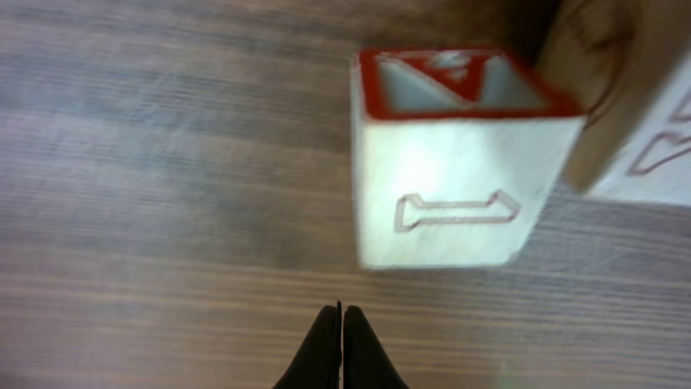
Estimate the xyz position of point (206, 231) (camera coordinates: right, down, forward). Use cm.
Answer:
(-3.9, 1.1, 10.1)

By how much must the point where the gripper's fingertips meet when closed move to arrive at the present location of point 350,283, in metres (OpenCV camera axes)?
(0.003, -0.005, 0.023)

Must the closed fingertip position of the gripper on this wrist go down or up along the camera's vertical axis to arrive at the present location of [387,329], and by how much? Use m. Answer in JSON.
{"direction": "down", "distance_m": 0.019}

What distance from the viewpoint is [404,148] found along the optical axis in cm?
4.8

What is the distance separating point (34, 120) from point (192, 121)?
0.117ft

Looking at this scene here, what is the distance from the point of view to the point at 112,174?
87mm

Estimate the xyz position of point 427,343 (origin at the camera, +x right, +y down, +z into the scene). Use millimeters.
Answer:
(35, 62, 146)

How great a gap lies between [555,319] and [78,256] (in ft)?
0.555

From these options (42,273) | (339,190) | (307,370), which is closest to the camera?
(307,370)

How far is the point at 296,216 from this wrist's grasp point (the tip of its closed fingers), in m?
0.031

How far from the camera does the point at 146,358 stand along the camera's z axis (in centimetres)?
15.4

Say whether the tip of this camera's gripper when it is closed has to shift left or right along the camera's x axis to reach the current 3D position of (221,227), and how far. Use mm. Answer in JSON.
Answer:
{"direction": "left", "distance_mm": 34}

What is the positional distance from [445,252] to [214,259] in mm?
76

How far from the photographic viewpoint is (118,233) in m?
0.102

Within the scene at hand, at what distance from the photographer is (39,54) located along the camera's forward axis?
0.068 metres

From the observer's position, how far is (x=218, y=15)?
6.4 cm

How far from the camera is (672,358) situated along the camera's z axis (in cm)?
15.6

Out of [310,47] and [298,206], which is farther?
[298,206]

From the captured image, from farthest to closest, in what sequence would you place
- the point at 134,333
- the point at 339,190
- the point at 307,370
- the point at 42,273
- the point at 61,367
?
the point at 61,367 > the point at 134,333 > the point at 42,273 > the point at 339,190 > the point at 307,370

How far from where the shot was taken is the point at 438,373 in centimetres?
16.6

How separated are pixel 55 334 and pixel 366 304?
0.415 ft

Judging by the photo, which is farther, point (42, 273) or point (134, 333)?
point (134, 333)

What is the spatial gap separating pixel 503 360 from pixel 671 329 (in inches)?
2.54

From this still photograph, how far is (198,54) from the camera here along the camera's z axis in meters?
0.068

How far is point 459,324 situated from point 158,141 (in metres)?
0.122

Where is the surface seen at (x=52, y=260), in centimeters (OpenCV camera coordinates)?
(-9.2, 2.1, 11.0)

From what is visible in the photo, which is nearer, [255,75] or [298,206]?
[255,75]
